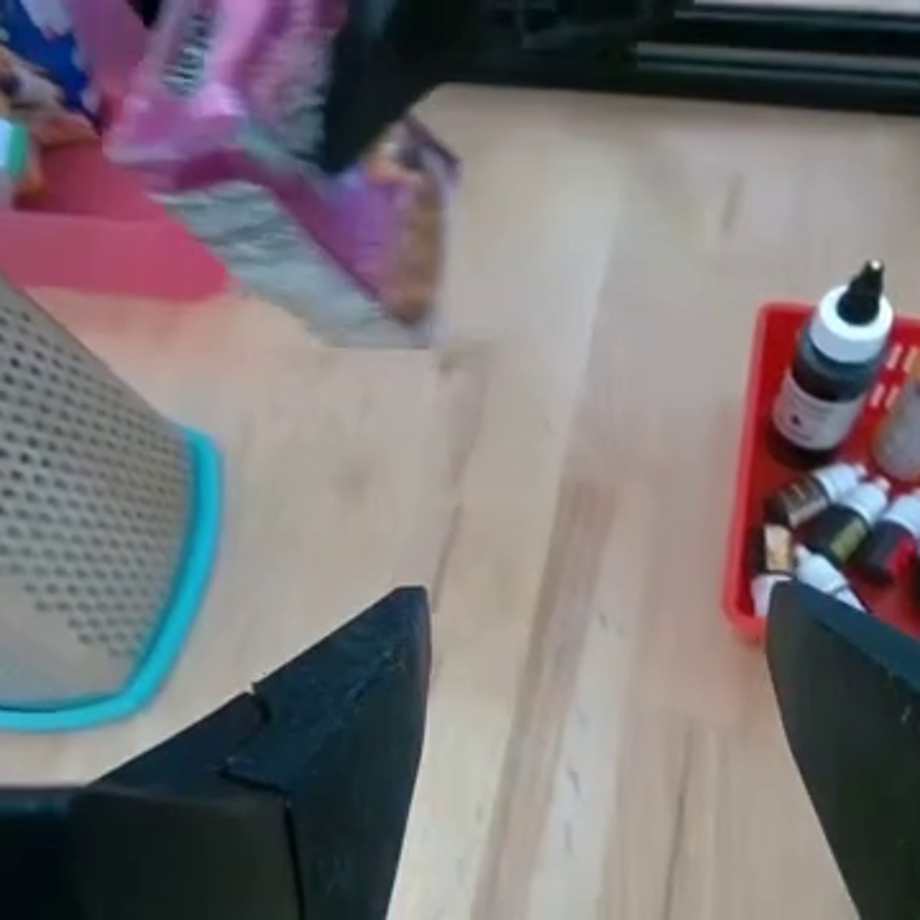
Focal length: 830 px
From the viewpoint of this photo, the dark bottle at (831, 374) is 32.2 cm away.
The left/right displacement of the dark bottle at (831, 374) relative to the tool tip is 11.1 cm right.
